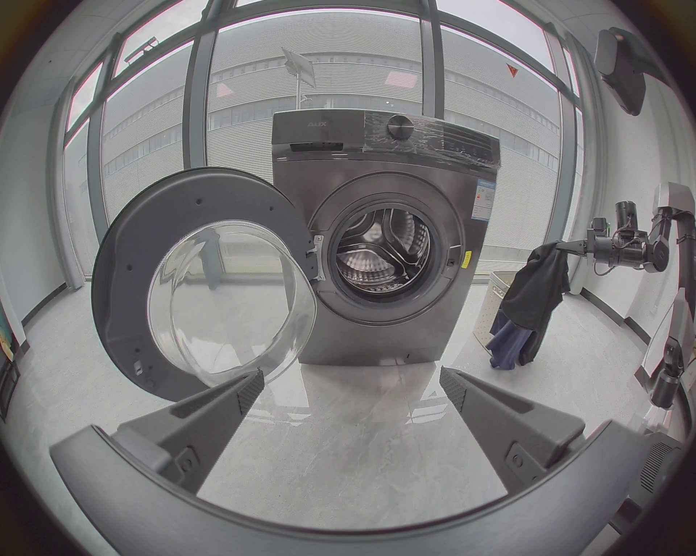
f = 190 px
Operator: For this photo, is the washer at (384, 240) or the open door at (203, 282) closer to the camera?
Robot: The open door.
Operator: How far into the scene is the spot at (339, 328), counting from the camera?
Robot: 619 millimetres.
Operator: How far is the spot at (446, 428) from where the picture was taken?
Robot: 479 millimetres.
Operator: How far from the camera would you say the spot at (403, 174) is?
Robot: 407 millimetres.
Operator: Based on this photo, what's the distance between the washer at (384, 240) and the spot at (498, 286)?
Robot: 551 millimetres.
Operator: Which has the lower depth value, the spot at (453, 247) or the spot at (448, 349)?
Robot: The spot at (453, 247).
